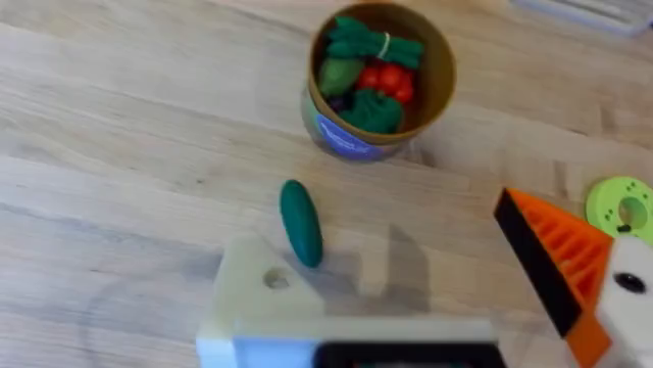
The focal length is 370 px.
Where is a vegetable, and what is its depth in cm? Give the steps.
Position in the image: (341, 70)
Opposite edges: (340, 94), (341, 58)
Size in the image = √((341 - 340)² + (94 - 58)²) = 36 px
True size ≈ 3.2 cm
Depth = focal length · true size / size in the image = 370 · 3.2 / 36 = 32.9 cm
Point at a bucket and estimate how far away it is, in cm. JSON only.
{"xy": [354, 143], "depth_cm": 34.6}
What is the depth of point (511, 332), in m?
0.394
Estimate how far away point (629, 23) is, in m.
0.496
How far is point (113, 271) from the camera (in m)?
0.353
